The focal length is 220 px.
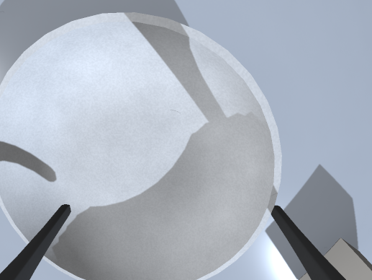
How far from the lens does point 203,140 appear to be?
95 millimetres

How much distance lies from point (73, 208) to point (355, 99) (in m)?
0.165

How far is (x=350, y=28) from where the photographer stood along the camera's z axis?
0.299 feet

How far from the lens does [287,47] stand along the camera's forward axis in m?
0.092

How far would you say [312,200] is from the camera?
4.62 inches

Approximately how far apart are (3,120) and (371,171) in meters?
0.212

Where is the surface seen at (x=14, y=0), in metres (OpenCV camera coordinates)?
(-0.086, -0.070, 0.072)

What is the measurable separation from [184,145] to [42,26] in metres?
0.088

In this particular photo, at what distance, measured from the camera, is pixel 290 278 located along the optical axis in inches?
5.43

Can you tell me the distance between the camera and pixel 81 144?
92mm

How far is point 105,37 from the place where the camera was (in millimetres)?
66

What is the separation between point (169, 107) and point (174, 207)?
0.048m

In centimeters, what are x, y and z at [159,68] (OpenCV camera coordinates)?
(-1.0, -2.7, 8.0)

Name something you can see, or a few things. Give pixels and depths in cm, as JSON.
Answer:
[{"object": "bowl", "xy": [134, 151], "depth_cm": 9.5}, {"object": "block", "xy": [349, 271], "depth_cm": 10.6}]

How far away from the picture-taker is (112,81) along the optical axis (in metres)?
0.084
